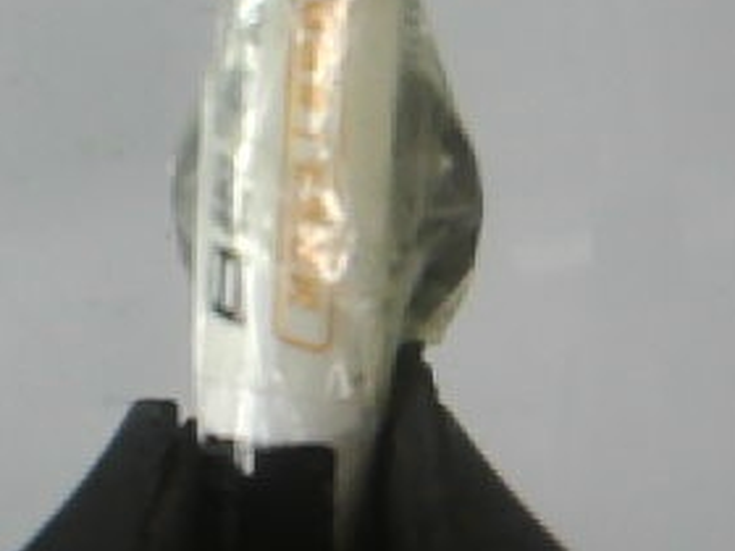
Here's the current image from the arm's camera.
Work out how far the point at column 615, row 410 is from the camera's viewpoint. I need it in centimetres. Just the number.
29.3
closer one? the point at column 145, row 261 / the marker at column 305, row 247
marker at column 305, row 247
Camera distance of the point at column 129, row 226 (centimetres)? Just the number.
24.7
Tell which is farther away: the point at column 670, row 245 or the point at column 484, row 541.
point at column 670, row 245
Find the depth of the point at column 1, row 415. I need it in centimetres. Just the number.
26.5
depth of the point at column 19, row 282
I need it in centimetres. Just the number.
24.9
